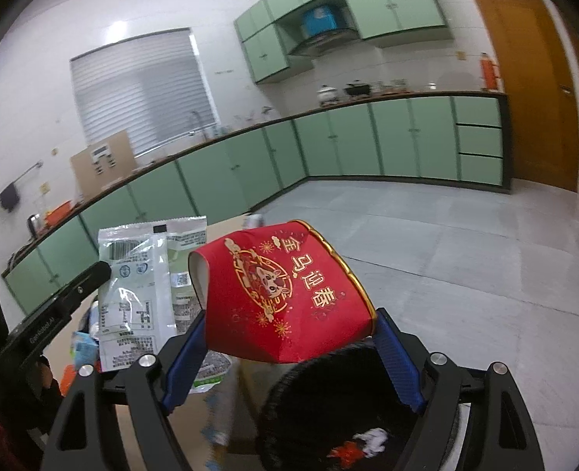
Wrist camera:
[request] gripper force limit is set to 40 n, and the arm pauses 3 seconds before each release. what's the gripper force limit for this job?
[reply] 40 n
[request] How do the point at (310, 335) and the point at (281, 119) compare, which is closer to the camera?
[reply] The point at (310, 335).
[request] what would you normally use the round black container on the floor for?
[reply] it's normally used for holding trash.
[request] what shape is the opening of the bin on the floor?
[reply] round
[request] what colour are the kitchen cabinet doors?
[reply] light green
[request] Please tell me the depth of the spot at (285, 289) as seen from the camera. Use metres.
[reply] 0.11 m.
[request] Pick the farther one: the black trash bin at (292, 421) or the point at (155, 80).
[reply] The point at (155, 80).
